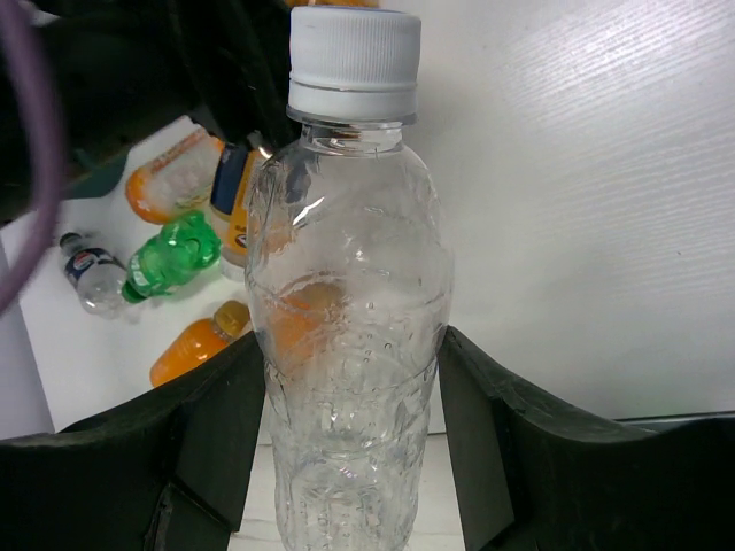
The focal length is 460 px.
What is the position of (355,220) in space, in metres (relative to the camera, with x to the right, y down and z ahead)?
(-0.004, -0.015, 0.116)

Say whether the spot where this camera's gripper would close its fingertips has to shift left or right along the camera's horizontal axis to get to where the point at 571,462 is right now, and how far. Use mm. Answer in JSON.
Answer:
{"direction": "right", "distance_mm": 28}

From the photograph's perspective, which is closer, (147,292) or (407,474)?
(407,474)

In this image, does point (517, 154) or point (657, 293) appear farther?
point (517, 154)

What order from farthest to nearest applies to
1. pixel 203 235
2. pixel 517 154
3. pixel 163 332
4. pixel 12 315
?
pixel 12 315
pixel 163 332
pixel 203 235
pixel 517 154

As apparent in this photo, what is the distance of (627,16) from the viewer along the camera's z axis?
11.14 inches

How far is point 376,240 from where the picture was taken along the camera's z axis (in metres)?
0.117

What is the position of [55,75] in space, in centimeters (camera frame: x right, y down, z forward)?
(-11.7, -7.6, 16.8)

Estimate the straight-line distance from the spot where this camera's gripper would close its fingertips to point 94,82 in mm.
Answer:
142

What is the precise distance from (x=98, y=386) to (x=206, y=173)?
437 mm

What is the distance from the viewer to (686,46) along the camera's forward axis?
271 millimetres

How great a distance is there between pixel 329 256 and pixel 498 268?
0.253 metres

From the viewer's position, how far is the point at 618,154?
0.296 m

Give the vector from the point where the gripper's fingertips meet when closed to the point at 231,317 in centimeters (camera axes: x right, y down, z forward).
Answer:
(-13.2, 1.9, 30.1)

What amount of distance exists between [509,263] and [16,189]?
0.968 ft

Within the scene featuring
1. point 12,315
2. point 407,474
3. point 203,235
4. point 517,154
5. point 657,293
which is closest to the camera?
point 407,474

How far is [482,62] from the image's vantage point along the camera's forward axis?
330mm

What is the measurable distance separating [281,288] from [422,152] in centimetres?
27.2

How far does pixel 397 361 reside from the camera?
13.2 centimetres

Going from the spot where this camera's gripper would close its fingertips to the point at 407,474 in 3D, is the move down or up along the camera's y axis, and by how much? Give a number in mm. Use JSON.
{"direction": "down", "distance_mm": 49}

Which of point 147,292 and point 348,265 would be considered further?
point 147,292

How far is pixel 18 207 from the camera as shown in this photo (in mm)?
180

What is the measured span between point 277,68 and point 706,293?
0.285 meters

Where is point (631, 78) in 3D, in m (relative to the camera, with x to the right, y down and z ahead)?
(0.167, -0.128, 0.286)

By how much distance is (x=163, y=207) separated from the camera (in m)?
0.454

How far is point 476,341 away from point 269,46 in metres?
0.260

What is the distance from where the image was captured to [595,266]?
0.312m
